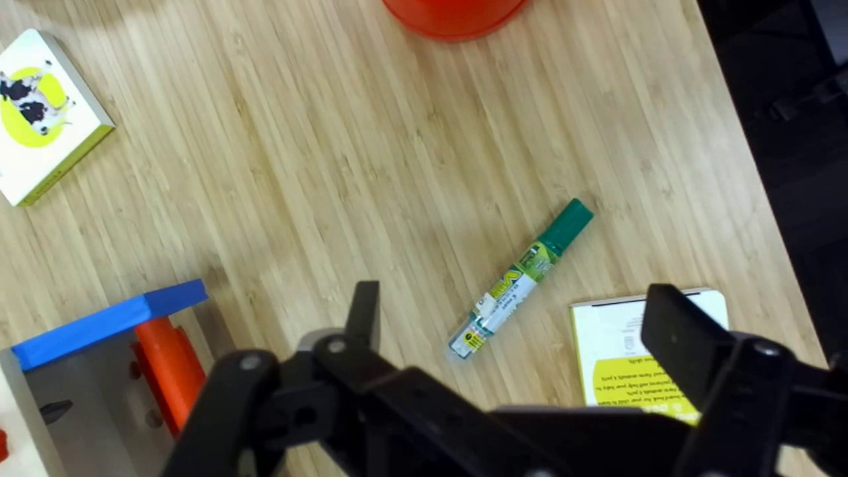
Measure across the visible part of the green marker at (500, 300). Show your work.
Real size ≈ 12.5 cm
Edge pixels: (454, 352), (585, 207)
Size in pixels = √((585 - 454)² + (352 - 207)²) = 195 px
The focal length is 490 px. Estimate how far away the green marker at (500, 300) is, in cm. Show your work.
Depth = focal length × real size / size in pixels = 490 × 12.5 / 195 = 31.4 cm
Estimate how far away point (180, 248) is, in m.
0.36
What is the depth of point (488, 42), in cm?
32.2
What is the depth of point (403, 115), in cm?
33.3
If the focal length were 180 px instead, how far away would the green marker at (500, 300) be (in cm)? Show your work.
Depth = focal length × real size / size in pixels = 180 × 12.5 / 195 = 11.5 cm
